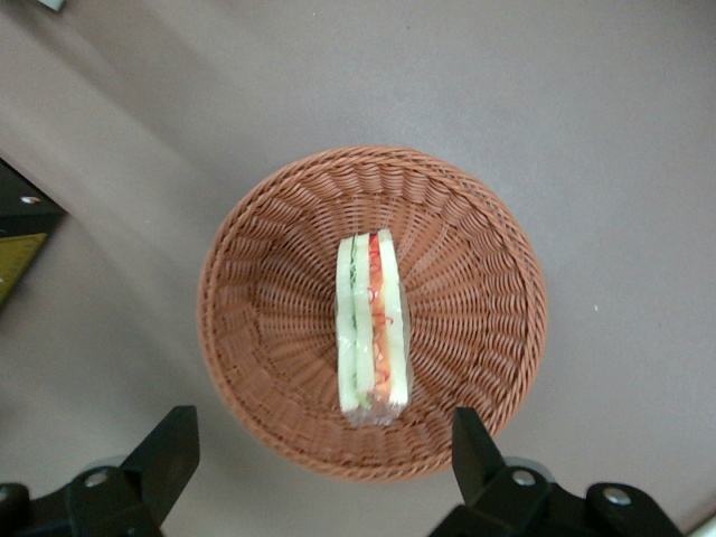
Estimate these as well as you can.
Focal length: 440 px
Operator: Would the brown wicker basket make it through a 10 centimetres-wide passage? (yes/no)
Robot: no
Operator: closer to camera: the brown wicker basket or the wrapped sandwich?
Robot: the wrapped sandwich
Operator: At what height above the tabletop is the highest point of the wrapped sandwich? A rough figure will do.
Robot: 13 centimetres
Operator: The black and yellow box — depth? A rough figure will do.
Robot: 37 centimetres
